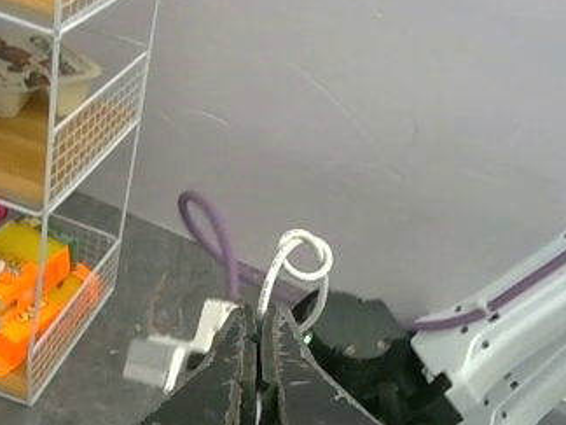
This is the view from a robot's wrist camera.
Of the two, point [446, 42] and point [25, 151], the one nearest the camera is point [25, 151].
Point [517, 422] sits twenty-three inches from the camera.
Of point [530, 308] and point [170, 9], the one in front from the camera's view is point [530, 308].
